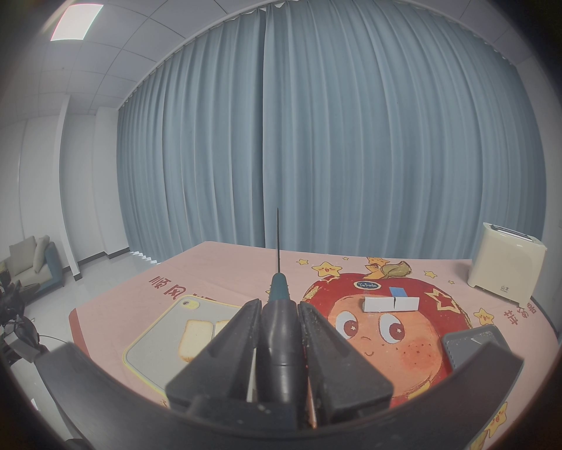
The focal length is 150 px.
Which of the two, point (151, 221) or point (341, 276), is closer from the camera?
point (341, 276)

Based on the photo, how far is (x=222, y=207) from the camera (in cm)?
118.4

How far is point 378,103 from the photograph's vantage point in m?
0.647

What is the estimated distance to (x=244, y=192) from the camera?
1.062m

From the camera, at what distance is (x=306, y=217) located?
1000 mm

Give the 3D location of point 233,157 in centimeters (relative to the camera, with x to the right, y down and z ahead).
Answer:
(-34.6, -49.1, 102.2)

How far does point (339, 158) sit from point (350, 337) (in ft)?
2.914

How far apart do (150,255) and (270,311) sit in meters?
2.603

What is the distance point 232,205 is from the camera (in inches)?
43.19

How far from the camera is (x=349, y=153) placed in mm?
806

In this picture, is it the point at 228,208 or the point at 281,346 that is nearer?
the point at 281,346

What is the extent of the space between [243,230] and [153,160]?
141.0 cm

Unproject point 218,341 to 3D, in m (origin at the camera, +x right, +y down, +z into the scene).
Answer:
(-0.027, 0.049, 0.052)

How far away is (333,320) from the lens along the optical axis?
0.769 feet

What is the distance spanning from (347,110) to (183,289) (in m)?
1.136

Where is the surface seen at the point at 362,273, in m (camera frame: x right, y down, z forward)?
(0.219, 0.129, 0.368)

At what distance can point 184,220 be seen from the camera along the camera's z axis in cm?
137.1

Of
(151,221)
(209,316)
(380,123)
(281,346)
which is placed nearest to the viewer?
(281,346)

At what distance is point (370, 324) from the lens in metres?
0.212

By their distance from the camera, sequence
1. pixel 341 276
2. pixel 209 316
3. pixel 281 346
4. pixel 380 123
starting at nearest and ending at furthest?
pixel 281 346
pixel 209 316
pixel 341 276
pixel 380 123

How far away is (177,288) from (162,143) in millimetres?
1693

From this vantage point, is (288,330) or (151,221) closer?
(288,330)

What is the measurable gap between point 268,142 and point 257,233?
62.9cm
